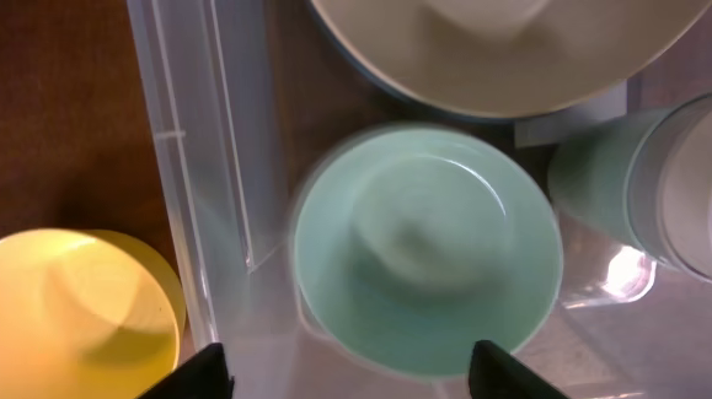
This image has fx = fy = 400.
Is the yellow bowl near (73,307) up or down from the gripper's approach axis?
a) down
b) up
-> a
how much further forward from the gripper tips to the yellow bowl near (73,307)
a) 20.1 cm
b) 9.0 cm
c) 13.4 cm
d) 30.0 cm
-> c
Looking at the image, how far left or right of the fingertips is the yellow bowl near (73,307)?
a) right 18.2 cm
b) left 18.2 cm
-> b
